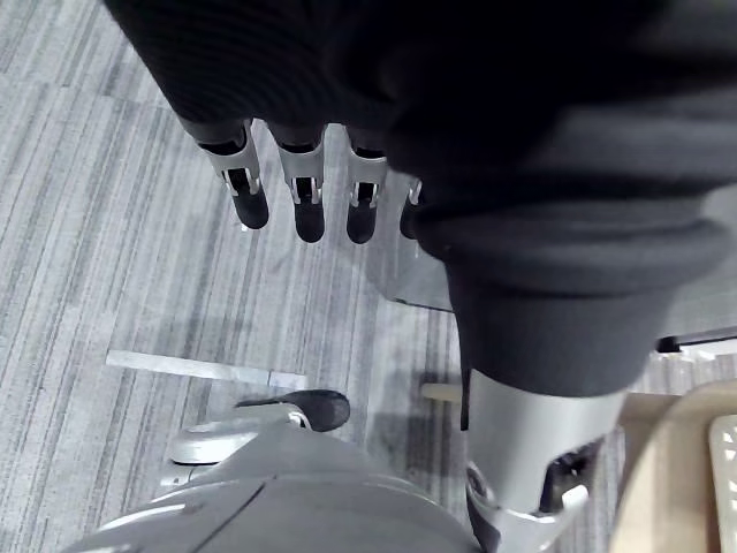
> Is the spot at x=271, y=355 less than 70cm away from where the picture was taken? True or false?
true
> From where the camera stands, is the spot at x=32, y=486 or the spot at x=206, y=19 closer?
the spot at x=206, y=19
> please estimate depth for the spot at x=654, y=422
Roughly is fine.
approx. 24cm
